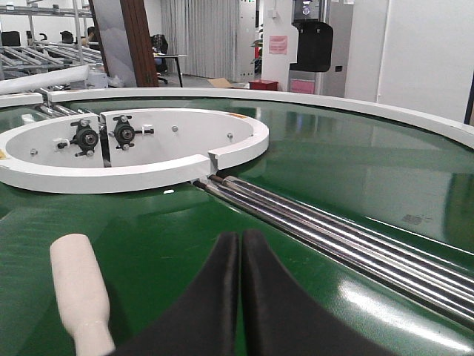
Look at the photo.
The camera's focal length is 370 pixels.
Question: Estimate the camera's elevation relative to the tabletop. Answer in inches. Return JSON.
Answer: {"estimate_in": 10}

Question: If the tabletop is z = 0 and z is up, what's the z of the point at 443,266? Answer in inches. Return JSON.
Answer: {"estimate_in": 0}

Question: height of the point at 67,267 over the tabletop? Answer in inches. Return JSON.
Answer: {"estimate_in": 2}

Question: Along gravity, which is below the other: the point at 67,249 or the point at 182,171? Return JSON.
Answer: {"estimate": "point at 182,171"}

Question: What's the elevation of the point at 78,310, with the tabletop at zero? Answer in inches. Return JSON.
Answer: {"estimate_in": 2}

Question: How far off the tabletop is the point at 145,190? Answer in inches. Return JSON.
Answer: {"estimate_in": 0}

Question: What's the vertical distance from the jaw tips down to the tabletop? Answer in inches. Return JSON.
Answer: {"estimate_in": 7}

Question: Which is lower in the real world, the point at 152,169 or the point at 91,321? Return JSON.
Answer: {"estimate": "point at 152,169"}

